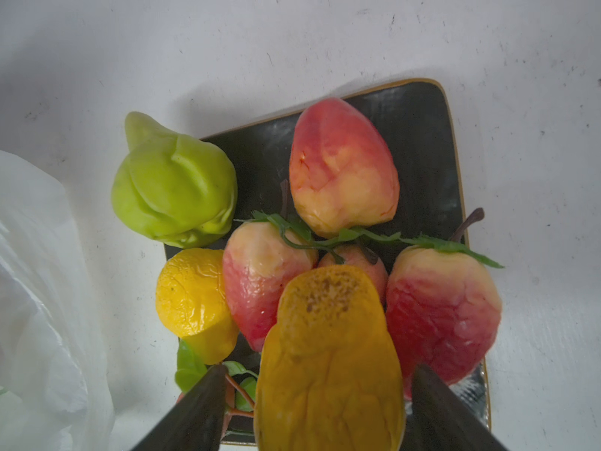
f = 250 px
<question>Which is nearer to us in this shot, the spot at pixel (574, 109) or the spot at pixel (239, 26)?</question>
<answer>the spot at pixel (574, 109)</answer>
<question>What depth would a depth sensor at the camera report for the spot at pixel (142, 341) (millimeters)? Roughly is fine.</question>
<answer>roughly 214 millimetres</answer>
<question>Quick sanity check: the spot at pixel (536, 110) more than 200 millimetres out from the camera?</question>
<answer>nope</answer>
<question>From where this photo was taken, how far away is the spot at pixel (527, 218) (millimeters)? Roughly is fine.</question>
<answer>roughly 141 millimetres</answer>
